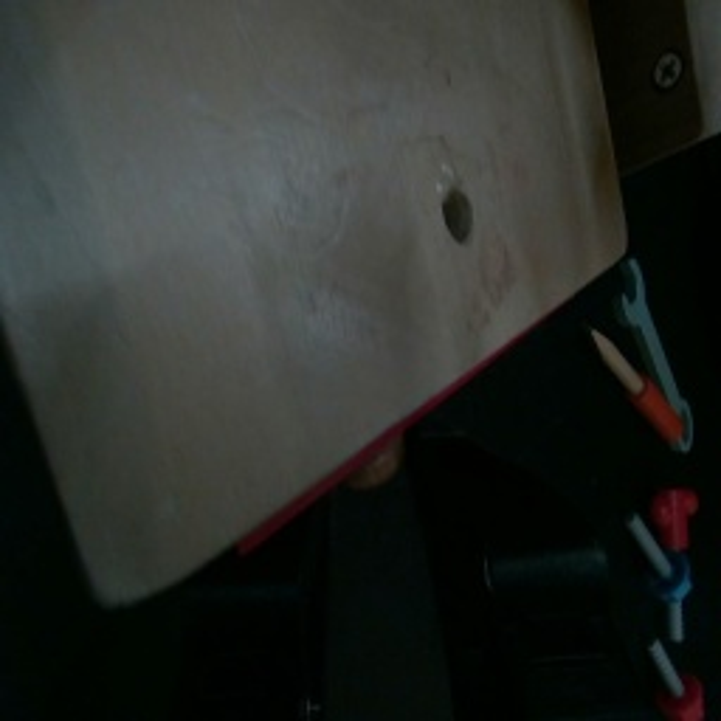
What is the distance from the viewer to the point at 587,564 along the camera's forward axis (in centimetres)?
7.2

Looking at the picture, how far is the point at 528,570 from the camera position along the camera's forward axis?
0.233 ft

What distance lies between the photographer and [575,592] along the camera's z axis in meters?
0.071
